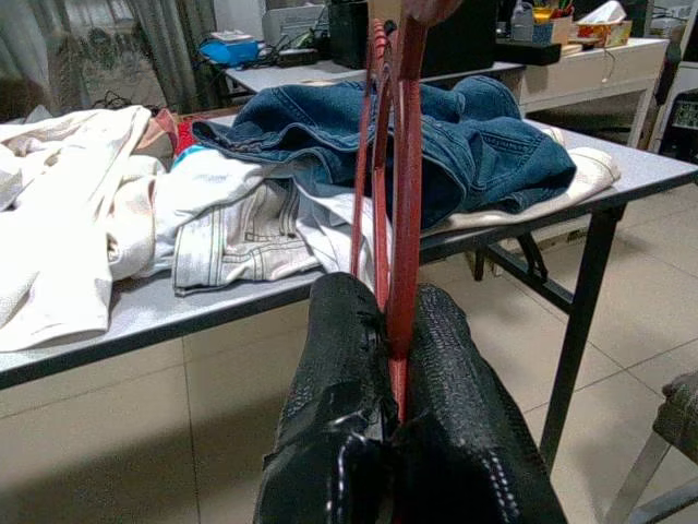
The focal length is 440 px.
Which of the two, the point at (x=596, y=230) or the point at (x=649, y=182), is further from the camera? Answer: The point at (x=596, y=230)
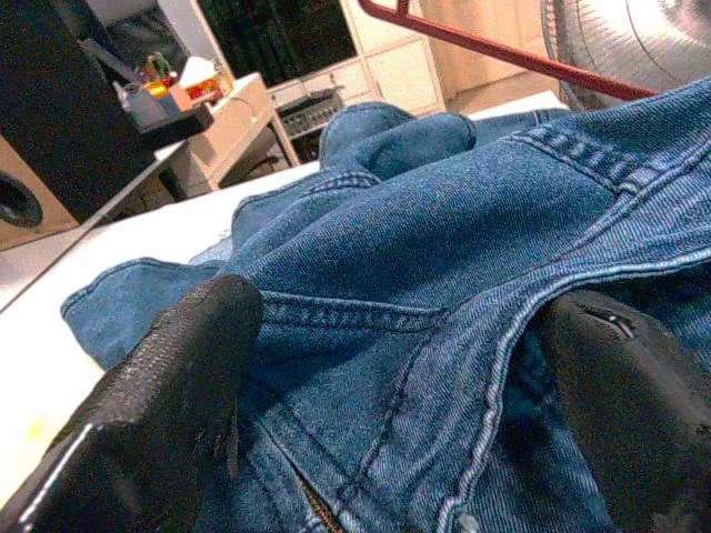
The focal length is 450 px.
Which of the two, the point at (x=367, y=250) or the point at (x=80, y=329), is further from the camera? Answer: The point at (x=80, y=329)
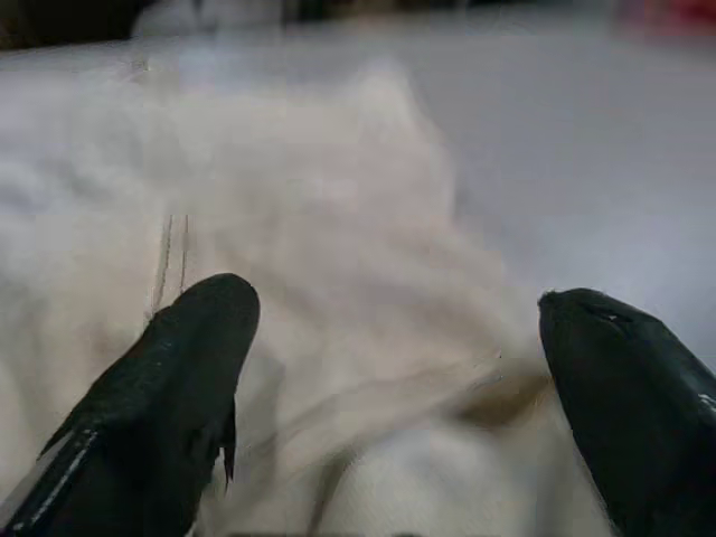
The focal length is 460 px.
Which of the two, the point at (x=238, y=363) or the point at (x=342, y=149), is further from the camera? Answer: The point at (x=342, y=149)
